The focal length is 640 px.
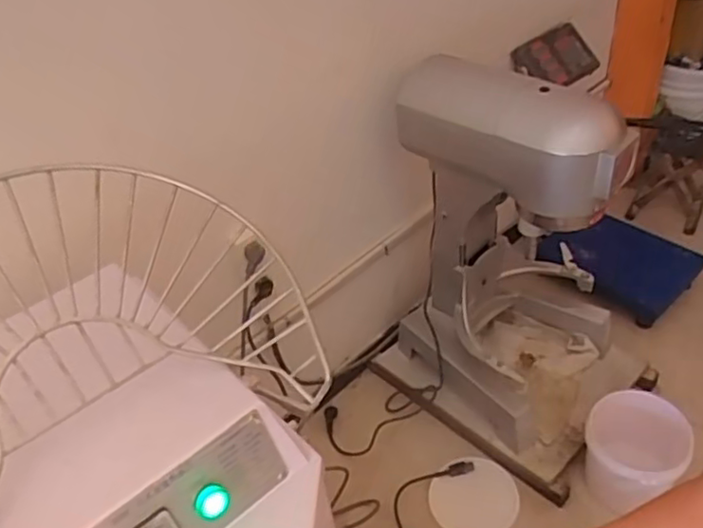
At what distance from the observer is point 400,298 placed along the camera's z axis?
1.42m

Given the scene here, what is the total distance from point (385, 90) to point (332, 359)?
651mm

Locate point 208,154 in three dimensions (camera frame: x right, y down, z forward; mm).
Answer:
(-257, -197, 1171)

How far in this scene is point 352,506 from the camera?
50.30 inches

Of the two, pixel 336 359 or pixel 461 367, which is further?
pixel 336 359

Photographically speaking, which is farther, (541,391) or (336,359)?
(336,359)

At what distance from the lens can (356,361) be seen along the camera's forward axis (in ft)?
4.79

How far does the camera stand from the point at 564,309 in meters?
1.31

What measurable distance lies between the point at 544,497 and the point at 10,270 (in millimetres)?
1019

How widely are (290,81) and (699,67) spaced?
85.4cm

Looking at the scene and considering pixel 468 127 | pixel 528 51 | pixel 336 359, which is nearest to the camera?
pixel 468 127

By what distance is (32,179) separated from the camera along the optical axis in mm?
593

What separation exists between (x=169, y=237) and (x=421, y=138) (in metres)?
0.52

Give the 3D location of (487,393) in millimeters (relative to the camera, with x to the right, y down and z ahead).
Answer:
(272, 259, 1275)

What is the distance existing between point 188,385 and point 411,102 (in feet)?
1.93

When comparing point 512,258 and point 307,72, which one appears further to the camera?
point 512,258

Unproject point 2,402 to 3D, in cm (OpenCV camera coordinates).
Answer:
(-30.8, 12.2, 58.2)

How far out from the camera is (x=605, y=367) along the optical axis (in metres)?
1.31

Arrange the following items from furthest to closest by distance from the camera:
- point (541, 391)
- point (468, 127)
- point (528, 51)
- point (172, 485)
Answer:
point (541, 391)
point (528, 51)
point (468, 127)
point (172, 485)

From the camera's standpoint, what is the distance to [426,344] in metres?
1.38

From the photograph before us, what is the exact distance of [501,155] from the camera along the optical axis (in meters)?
0.94

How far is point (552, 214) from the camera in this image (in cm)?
98.5

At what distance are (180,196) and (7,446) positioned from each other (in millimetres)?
265
